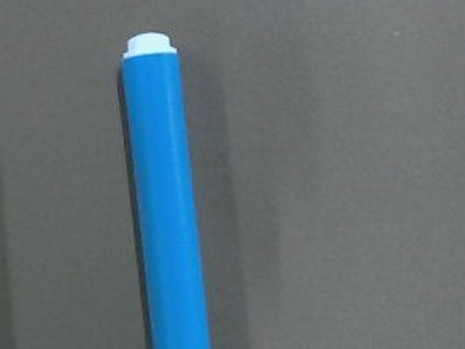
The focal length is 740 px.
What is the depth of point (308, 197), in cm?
21.1
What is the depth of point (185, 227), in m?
0.202
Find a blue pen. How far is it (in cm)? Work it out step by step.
Position in the image: (153, 87)
Edges: (144, 259), (198, 253)
Span in the image = sqrt((198 - 144)^2 + (259 - 253)^2) = 54 px
Real span ≈ 1.5 cm
Depth = focal length * real span / span in the image = 740 * 1.5 / 54 = 20.6 cm
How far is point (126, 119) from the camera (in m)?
0.214
